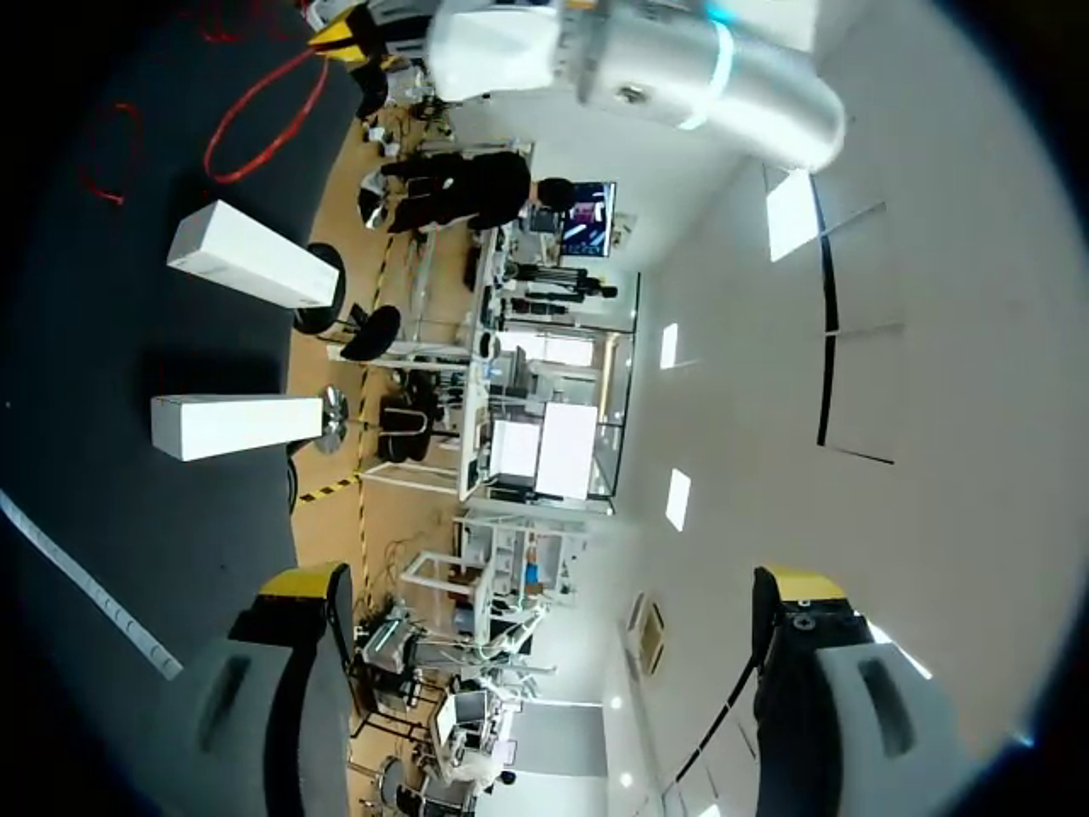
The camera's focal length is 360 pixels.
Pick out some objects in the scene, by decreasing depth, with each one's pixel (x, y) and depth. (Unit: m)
- computer monitor: [516, 445]; 2.407 m
- computer monitor: [564, 468]; 2.324 m
- computer monitor: [541, 220]; 2.274 m
- computer monitor: [587, 227]; 2.259 m
- white desk: [460, 482]; 1.975 m
- computer monitor: [468, 707]; 1.762 m
- black office chair: [409, 417]; 1.492 m
- black office chair: [376, 332]; 1.110 m

